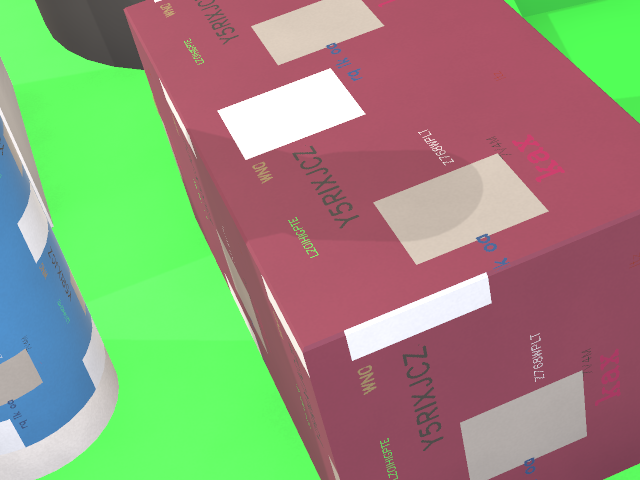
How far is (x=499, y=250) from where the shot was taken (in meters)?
0.273

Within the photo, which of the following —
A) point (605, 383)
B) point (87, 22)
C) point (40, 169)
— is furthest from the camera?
point (87, 22)

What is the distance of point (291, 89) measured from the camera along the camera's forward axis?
33.9cm

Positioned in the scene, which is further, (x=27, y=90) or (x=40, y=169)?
(x=27, y=90)

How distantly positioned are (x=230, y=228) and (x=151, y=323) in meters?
0.109

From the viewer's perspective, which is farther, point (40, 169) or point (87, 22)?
point (87, 22)

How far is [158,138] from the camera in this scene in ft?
1.647

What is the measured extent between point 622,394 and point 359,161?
0.304 feet

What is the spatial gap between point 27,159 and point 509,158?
23.5cm

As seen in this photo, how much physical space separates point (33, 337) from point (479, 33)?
15.7 cm

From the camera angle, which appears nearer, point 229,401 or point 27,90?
point 229,401

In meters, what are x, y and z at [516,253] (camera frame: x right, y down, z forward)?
(0.045, 0.003, 0.271)

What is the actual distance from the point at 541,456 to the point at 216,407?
0.114 m

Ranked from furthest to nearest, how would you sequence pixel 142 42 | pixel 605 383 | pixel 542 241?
1. pixel 142 42
2. pixel 605 383
3. pixel 542 241

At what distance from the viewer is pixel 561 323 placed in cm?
28.7

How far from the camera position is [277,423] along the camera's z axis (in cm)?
37.2

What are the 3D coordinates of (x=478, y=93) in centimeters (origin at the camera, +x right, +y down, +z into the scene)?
(4.3, -4.0, 32.0)

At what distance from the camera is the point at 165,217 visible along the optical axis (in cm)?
46.1

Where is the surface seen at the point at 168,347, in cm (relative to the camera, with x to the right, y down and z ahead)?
(-5.2, 3.7, 40.7)

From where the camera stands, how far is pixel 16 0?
623 mm

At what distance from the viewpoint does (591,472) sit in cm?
32.8

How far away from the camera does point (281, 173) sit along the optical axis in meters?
0.311
